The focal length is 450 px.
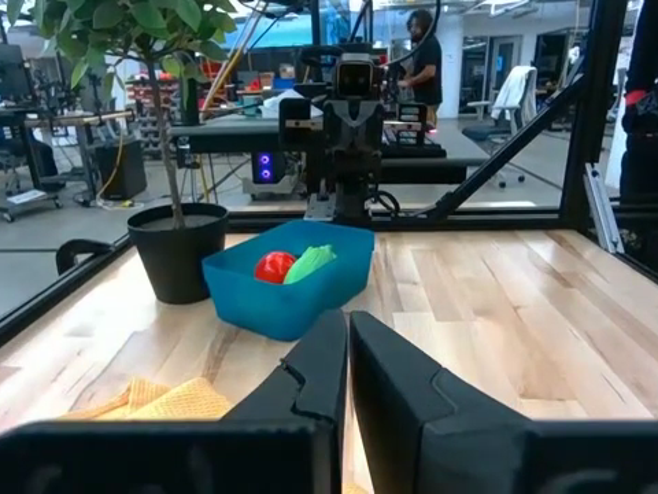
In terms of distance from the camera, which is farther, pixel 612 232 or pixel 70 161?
pixel 70 161

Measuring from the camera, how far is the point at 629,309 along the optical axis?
1.689 feet

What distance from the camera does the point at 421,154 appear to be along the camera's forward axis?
44.66 inches

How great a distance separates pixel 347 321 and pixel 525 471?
0.06 metres

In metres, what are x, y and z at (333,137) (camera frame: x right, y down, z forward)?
(0.006, -0.172, 0.703)

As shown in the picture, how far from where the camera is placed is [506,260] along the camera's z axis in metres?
0.66

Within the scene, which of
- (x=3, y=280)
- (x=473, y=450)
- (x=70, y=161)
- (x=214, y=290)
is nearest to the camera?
(x=473, y=450)

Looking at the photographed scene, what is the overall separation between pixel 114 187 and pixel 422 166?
3708 millimetres

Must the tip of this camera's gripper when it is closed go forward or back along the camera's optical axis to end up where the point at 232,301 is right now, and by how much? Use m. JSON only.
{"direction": "forward", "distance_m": 0.373}

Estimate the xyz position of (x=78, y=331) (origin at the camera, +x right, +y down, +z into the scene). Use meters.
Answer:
(-0.282, 0.095, 0.482)

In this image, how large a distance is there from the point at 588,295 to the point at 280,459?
0.60 metres

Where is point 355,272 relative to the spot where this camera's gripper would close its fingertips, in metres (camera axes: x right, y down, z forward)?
(0.028, 0.011, 0.444)

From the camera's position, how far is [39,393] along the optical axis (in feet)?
1.24

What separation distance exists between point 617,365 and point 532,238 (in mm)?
364

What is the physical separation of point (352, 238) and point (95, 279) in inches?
14.62

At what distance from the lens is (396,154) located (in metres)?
1.13

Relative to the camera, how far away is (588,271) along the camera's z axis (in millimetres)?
615

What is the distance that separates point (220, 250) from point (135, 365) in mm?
190

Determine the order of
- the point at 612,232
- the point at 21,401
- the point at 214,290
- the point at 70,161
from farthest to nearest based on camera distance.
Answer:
the point at 70,161, the point at 612,232, the point at 214,290, the point at 21,401

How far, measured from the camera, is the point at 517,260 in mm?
660

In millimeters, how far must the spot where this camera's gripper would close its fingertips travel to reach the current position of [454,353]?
355

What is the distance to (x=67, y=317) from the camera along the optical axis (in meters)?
0.51

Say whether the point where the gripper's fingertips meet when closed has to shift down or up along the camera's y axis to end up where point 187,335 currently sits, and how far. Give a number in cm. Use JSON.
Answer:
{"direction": "down", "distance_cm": 7.7}

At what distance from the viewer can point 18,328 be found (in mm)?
481

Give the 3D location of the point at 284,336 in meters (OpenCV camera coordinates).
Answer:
(-0.048, 0.095, 0.466)

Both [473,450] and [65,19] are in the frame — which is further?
[65,19]

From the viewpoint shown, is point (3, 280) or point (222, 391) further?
point (3, 280)
